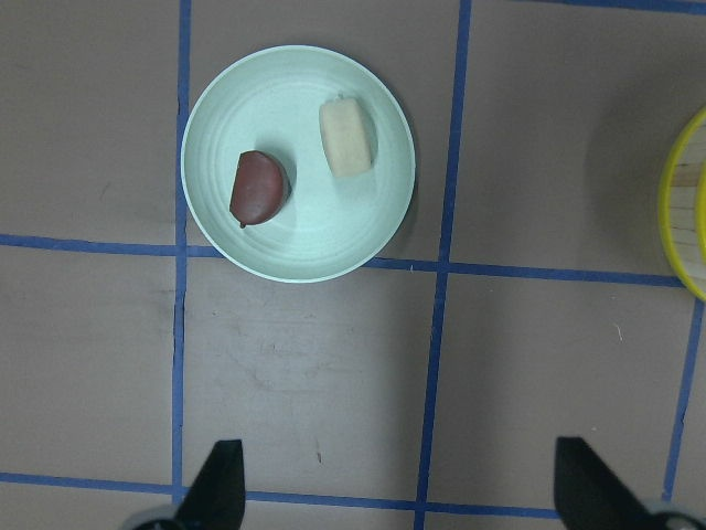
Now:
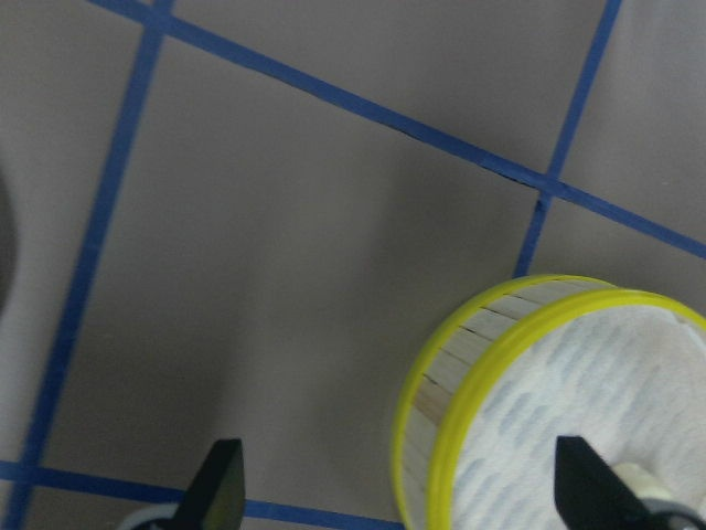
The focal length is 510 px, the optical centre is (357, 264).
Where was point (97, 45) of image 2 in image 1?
[437, 14]
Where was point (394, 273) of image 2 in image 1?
[639, 105]
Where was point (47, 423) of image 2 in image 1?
[449, 235]
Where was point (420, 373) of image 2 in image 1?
[673, 165]
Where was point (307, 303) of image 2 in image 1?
[583, 137]
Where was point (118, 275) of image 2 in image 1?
[471, 143]
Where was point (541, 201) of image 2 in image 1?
out of view
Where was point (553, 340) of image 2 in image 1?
out of view
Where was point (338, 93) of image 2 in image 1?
out of view
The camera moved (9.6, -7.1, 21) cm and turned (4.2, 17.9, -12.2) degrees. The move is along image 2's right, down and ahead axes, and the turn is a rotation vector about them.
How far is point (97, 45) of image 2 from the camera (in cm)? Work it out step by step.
In image 1: (437, 14)
Lens distortion: small
Without the rotation = (437, 14) rotated by (-4.2, -17.9, 12.2) degrees = (323, 67)
Parallax in x = 323 - 97 = 226 px
Pixels from centre = 323 - 357 = -34 px
Depth = (focal length * move right - pixels from centre * move ahead) / parallax = (510 * 9.6 - (-34) * 21) / 226 = (4896 - (-714)) / 226 = 5610 / 226 = 24.8 cm
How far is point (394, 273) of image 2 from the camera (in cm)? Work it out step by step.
In image 1: (639, 105)
Lens distortion: small
Without the rotation = (639, 105) rotated by (-4.2, -17.9, 12.2) degrees = (474, 200)
Parallax in x = 474 - 394 = 80 px
Pixels from centre = 474 - 357 = 117 px
Depth = (focal length * move right - pixels from centre * move ahead) / parallax = (510 * 9.6 - 117 * 21) / 80 = (4896 - 2457) / 80 = 2439 / 80 = 30.5 cm
